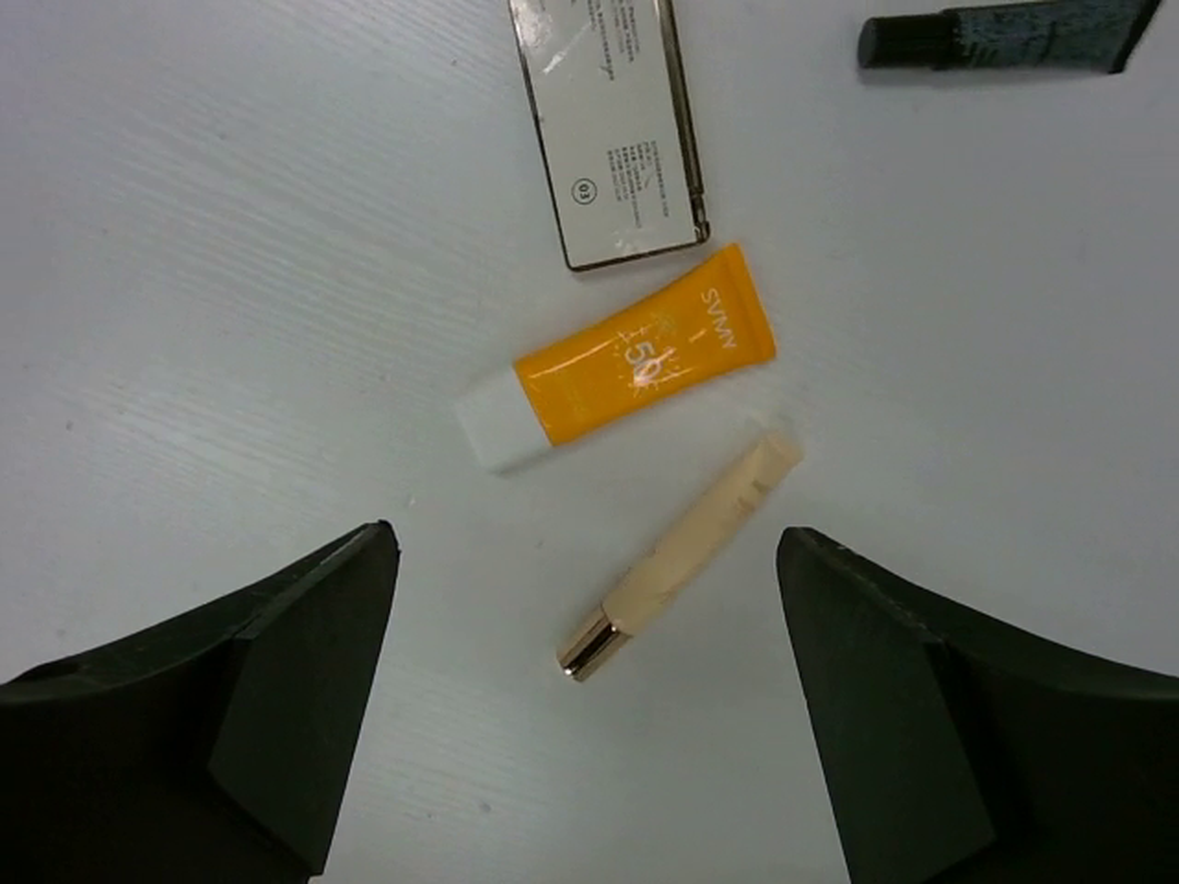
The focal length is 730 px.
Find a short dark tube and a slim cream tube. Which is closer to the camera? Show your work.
Short dark tube: at (1091, 35), depth ~ 23.4 cm
Slim cream tube: at (653, 584), depth ~ 28.0 cm
Comparison: 23.4 < 28.0
Closer to the camera: short dark tube
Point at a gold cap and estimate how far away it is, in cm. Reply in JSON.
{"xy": [595, 643], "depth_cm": 28.6}
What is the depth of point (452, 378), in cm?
26.8
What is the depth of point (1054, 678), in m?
0.068
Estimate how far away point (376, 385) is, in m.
0.268
